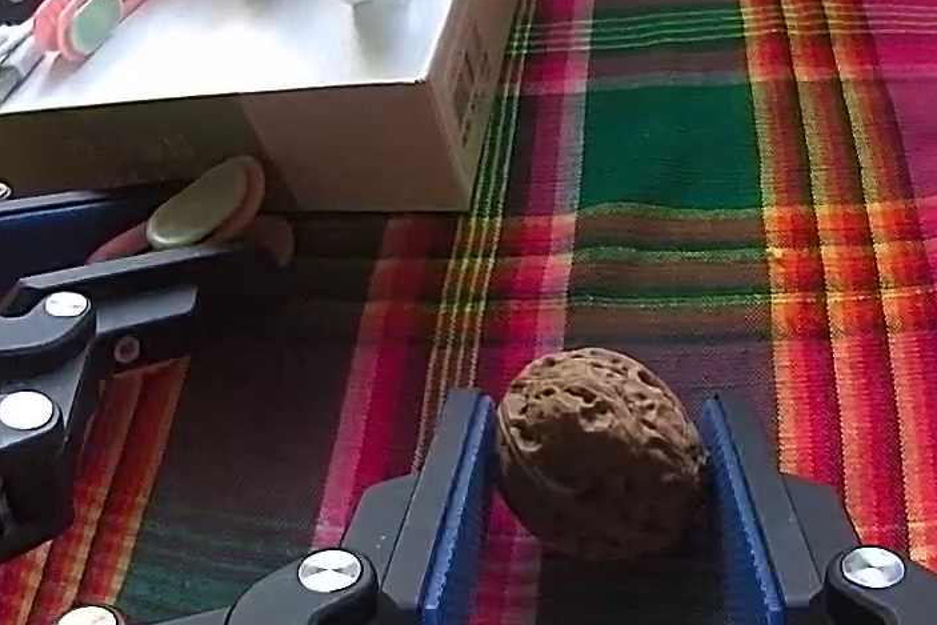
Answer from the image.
The camera is separated from the box at (363, 104) by 0.138 m.
Along the camera's viewing axis, the brown wrinkled walnut at (599, 447) is 0.100 m out.
The brown wrinkled walnut at (599, 447) is approximately 0.027 m in width.
